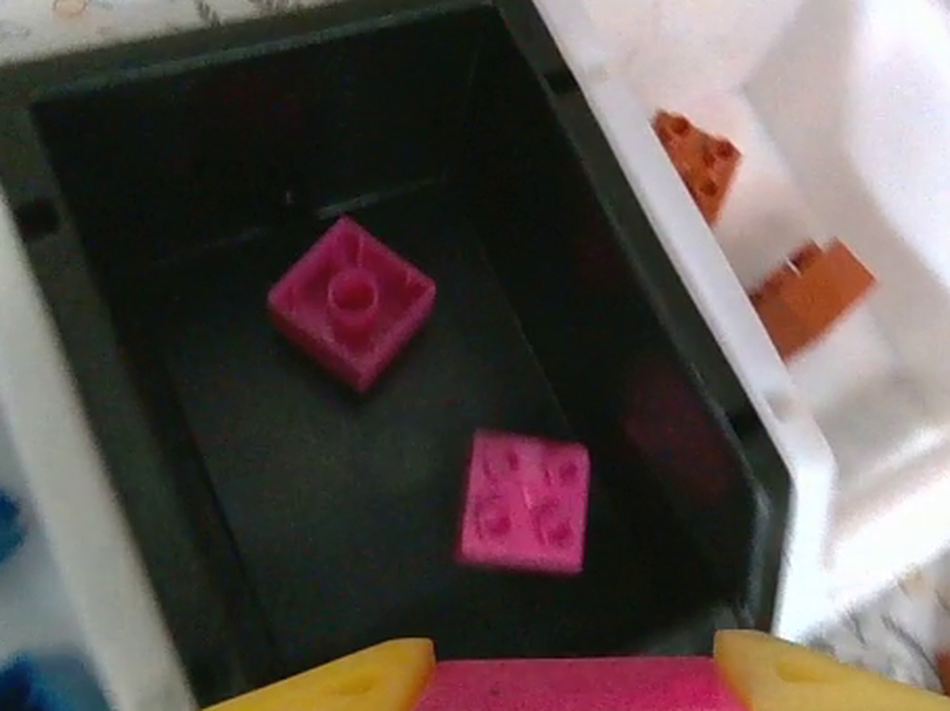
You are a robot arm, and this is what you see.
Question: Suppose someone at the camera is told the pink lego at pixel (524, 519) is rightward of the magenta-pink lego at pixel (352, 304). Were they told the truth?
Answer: Yes

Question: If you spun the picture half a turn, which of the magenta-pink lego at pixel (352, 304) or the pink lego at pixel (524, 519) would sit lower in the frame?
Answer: The magenta-pink lego

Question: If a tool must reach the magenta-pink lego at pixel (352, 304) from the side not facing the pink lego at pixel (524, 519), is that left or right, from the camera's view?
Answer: Left

